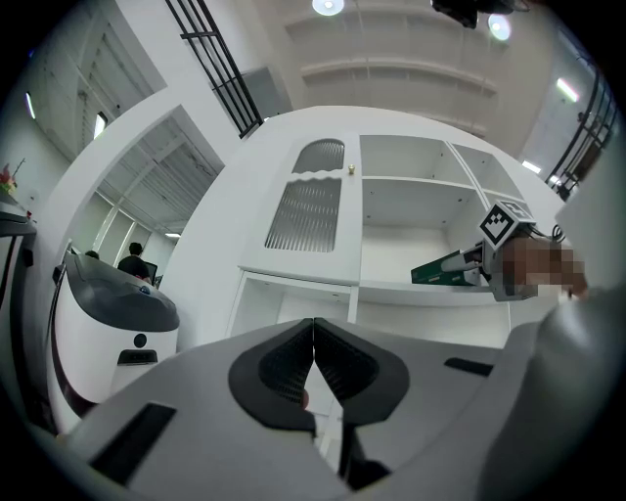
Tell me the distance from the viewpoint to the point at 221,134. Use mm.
1175 millimetres.
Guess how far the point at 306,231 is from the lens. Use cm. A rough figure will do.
35 centimetres.
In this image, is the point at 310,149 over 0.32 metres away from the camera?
Yes.
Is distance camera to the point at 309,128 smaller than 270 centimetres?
Yes.
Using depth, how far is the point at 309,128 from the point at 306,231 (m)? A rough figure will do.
1.48 metres.
